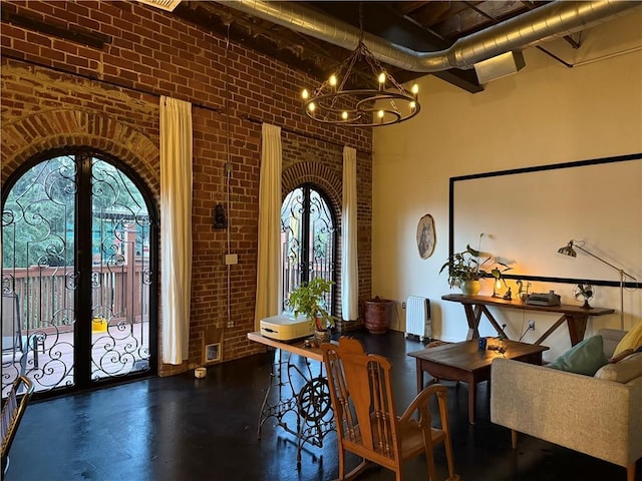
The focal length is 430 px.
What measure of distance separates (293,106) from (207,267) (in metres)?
2.55

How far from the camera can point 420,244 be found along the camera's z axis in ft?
21.8

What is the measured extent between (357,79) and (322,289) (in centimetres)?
465

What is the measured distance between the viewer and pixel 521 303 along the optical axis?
5.10 metres

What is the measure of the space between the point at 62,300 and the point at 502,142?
5.46m

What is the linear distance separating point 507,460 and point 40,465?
10.1ft

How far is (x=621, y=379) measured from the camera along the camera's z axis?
2.57 metres

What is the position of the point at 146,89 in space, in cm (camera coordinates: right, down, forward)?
(-180, -156, 449)

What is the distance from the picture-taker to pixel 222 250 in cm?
514

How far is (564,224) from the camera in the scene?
5.19m

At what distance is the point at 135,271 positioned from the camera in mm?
4598

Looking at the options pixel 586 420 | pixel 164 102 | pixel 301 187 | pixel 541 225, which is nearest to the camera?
pixel 586 420

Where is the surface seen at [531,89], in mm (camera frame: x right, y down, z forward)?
(2664, -1914, 5508)

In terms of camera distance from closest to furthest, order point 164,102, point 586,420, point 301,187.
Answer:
1. point 586,420
2. point 164,102
3. point 301,187

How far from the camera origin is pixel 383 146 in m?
7.18

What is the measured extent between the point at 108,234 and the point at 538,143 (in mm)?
5116

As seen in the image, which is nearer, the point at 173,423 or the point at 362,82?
the point at 173,423

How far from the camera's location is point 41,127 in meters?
3.83

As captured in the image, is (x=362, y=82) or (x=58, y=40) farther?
(x=362, y=82)

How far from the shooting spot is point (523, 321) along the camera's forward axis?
5.56 m

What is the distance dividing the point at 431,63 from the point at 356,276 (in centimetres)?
326

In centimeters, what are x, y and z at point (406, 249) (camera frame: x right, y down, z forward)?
(135, 13, 686)

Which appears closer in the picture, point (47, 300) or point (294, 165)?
point (47, 300)
